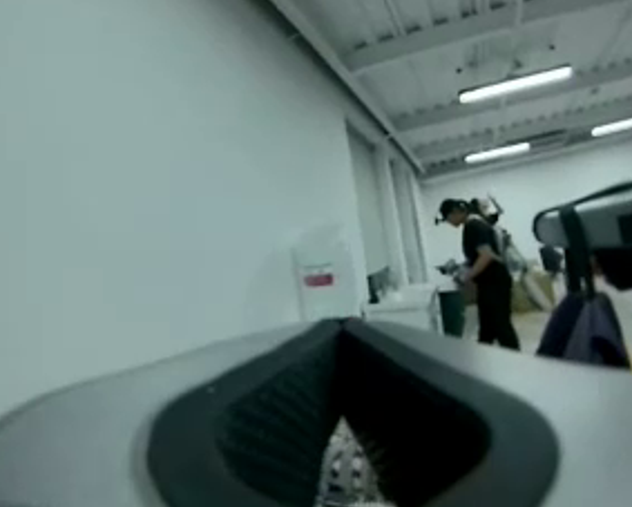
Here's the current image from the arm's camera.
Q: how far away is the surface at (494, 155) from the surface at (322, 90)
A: about 317 centimeters
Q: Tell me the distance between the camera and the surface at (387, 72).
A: about 316 centimeters
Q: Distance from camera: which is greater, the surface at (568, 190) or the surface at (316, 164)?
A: the surface at (568, 190)
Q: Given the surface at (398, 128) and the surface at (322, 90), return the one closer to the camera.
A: the surface at (322, 90)
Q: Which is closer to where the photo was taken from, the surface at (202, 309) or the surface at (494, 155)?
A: the surface at (202, 309)
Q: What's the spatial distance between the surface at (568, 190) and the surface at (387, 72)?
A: about 346 centimeters
